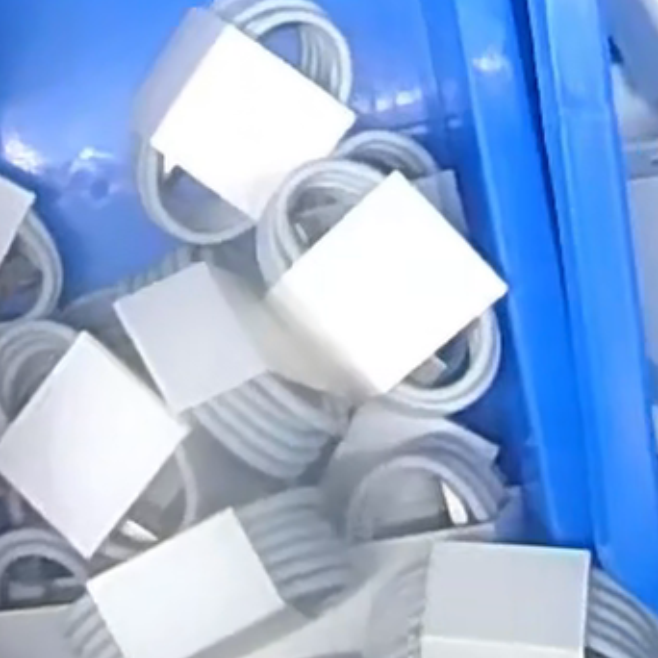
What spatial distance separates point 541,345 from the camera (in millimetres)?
304

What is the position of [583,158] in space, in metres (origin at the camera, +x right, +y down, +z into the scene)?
(0.051, -0.034, 0.280)

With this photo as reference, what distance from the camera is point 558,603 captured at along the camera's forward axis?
0.303 metres

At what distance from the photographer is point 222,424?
1.017 feet

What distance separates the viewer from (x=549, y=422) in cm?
30.7

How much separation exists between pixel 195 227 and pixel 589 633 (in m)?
0.130

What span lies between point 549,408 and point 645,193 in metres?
0.054

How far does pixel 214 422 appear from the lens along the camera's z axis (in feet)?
1.015

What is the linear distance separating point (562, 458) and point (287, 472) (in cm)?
6.1

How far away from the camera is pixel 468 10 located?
0.299 metres

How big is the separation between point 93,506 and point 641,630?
4.84 inches

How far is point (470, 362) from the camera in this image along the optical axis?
315 millimetres

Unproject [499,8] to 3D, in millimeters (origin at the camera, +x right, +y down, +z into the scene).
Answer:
(36, -69, 295)

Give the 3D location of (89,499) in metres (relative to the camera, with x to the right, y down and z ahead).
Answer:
(-0.055, 0.039, 0.313)

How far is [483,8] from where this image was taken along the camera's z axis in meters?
0.297

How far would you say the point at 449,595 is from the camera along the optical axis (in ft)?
1.009
